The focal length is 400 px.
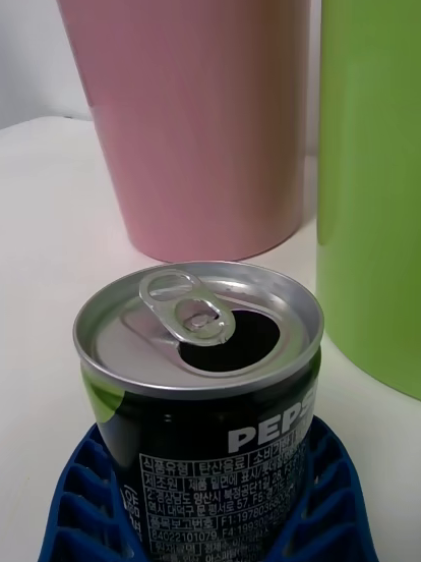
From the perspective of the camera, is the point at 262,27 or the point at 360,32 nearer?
the point at 360,32

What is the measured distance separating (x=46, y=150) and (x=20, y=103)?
24.4 centimetres

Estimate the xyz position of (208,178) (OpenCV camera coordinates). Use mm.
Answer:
(-1, -65, 254)

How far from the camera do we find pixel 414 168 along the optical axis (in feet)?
0.436

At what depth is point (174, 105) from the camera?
0.747 feet

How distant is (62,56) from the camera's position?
606 millimetres

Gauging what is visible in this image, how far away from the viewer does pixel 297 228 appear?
31.7 centimetres

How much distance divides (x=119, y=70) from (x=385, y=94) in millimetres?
155

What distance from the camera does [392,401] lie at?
0.605 ft

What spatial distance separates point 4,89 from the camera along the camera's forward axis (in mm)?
751

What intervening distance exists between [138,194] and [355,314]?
6.55 inches

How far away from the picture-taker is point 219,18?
201 mm

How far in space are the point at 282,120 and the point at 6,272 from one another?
241 mm

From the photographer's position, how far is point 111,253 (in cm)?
32.4

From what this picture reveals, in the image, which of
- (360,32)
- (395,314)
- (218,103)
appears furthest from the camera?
(218,103)

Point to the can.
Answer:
(208, 366)

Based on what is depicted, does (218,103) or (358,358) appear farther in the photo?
(218,103)

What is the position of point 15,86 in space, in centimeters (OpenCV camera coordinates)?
(-35.6, -35.6, 72.3)
